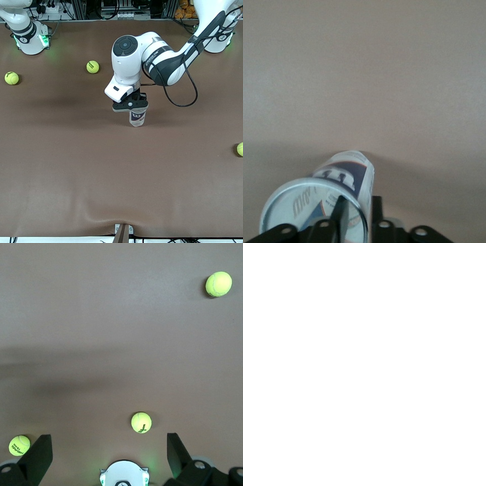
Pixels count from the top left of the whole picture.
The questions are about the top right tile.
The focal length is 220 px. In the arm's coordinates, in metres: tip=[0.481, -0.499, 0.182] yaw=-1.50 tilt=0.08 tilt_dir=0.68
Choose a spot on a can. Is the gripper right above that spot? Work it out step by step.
Can: pixel (352, 175)
Going straight down, the gripper lands at: (359, 217)
Error right in the picture ≈ -0.009 m
Error up in the picture ≈ 0.026 m
Picture right, in the arm's axes = (cos(yaw), sin(yaw)) = (cos(-1.50), sin(-1.50)) = (0.071, -0.997)
Picture up, in the arm's axes = (-sin(yaw), cos(yaw)) = (0.997, 0.071)
Move = error right × picture right + error up × picture up = -0.009 × (0.071, -0.997) + 0.026 × (0.997, 0.071) = (0.025, 0.011) m
Goal = tip + move = (0.481, -0.499) + (0.025, 0.011) = (0.506, -0.488) m
Length of the move = √(0.025² + 0.011²) = 0.027 m
Lined up (within 0.02 m)? 0.027 ≥ 0.02, so no
